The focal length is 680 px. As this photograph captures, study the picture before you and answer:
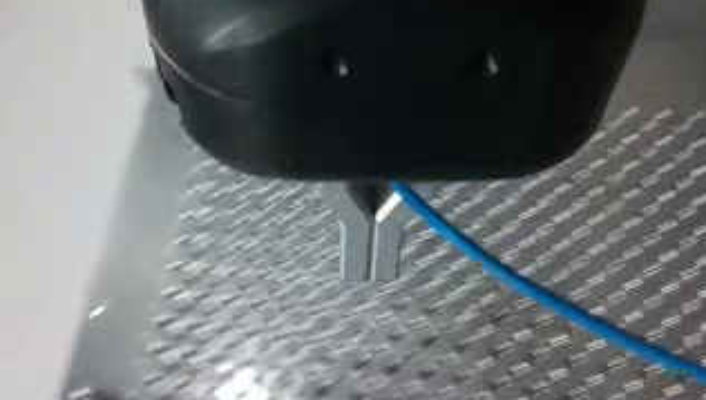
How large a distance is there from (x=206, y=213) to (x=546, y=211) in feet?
0.739

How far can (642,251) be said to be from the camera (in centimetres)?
41.3

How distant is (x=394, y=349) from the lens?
1.338 ft

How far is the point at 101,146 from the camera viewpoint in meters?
0.516

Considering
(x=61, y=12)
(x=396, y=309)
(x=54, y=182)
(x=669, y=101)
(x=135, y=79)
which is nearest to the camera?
(x=396, y=309)

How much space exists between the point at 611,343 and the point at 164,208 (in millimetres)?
301

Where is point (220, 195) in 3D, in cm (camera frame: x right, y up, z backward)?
(-9.3, 0.3, -47.2)

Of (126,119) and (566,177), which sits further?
(126,119)

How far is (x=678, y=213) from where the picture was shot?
0.420m

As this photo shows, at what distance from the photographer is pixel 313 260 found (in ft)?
1.445

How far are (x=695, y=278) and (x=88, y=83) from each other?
457 millimetres

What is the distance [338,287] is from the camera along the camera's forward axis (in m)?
0.430

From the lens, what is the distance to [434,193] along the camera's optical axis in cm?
44.9

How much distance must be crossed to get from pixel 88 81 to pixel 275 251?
230 mm

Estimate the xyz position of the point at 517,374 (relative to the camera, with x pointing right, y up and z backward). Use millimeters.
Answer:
(94, -100, -392)

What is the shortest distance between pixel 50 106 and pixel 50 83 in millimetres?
22

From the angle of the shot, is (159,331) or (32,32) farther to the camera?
(32,32)

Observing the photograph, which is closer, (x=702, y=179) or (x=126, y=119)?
(x=702, y=179)

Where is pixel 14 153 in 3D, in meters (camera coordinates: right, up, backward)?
(-0.266, 0.037, -0.525)

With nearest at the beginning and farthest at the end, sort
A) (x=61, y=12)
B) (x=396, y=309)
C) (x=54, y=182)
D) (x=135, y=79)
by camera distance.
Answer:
(x=396, y=309), (x=54, y=182), (x=135, y=79), (x=61, y=12)

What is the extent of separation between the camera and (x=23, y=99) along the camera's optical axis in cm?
54.9

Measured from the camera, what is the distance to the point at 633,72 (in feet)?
1.536

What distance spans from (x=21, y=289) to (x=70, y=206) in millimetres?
68
